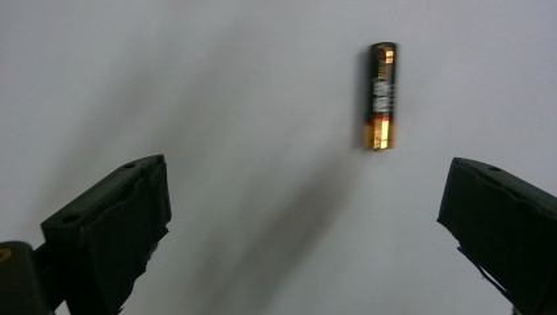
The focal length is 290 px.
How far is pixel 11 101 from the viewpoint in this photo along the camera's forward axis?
14.3 cm

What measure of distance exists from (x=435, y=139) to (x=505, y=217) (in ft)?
0.27

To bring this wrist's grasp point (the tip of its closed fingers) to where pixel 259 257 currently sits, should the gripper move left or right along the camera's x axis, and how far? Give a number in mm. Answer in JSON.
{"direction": "left", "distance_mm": 20}

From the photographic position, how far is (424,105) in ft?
0.47

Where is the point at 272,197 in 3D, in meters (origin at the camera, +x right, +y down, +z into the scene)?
(-0.003, 0.020, 0.147)

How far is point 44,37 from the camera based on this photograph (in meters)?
0.14

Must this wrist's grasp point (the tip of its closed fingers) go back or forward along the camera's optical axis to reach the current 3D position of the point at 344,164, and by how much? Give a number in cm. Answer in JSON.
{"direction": "forward", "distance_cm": 3.2}

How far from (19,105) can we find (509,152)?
0.25m

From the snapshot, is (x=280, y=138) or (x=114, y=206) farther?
(x=280, y=138)

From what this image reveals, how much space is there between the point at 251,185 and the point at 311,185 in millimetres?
31

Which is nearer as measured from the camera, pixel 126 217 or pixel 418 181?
pixel 126 217

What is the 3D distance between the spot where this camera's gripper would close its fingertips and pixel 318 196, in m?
0.04

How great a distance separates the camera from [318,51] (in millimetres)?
141

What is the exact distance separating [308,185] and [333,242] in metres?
0.03

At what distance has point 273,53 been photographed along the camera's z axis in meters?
0.14

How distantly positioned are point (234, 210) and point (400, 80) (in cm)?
10.7

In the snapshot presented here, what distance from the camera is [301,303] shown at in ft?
0.50

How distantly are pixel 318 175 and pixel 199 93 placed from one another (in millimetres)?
73

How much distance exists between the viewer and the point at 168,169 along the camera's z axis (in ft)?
0.48

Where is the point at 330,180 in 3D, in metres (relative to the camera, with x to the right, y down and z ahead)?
(0.027, 0.012, 0.146)

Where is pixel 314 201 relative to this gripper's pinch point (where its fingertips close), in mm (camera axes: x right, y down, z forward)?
(9, 15, 33)

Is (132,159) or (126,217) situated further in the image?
(132,159)

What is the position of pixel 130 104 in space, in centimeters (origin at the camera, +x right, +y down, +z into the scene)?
(-7.5, -2.7, 14.3)

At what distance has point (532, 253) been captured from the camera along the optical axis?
63mm

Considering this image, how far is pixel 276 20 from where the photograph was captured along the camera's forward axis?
0.459 feet
